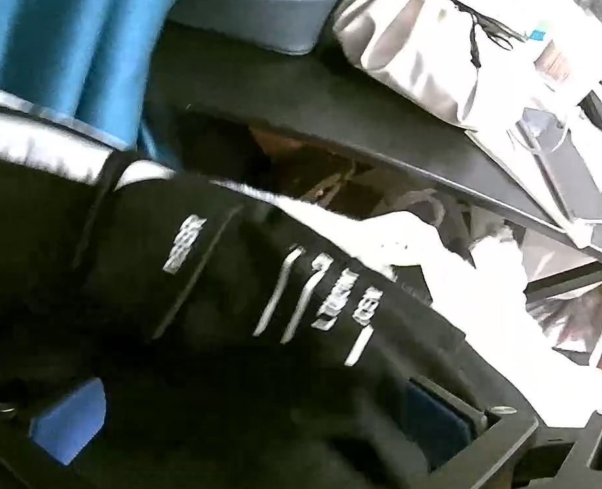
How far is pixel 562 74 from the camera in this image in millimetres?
646

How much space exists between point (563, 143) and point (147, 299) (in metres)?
0.576

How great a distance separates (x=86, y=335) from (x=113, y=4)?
0.669 feet

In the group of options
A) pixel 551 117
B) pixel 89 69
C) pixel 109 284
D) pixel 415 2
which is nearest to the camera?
pixel 109 284

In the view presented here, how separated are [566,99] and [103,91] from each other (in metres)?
0.645

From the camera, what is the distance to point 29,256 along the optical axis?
233mm

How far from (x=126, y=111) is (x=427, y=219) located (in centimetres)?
30.8

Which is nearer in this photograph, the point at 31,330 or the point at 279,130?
the point at 31,330

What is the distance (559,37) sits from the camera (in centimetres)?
64.4

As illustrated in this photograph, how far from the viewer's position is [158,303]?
210 mm

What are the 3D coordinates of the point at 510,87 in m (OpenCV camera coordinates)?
(0.219, -0.163, 0.455)

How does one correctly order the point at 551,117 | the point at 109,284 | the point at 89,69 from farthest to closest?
the point at 551,117
the point at 89,69
the point at 109,284

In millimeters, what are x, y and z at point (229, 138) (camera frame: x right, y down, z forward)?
(-65, -98, 438)

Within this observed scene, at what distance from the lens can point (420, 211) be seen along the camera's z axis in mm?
487

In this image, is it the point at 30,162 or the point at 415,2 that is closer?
the point at 30,162

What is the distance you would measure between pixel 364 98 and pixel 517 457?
44.2 centimetres

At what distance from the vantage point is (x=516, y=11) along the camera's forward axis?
23.53 inches

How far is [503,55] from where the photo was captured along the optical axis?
454 millimetres

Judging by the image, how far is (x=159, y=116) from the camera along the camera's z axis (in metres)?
0.402

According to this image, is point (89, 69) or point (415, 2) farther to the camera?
point (415, 2)

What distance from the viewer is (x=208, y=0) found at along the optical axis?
1.308 feet

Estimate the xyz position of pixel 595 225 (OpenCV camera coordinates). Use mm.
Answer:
(370, -28, 529)

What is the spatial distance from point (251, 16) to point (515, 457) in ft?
1.417
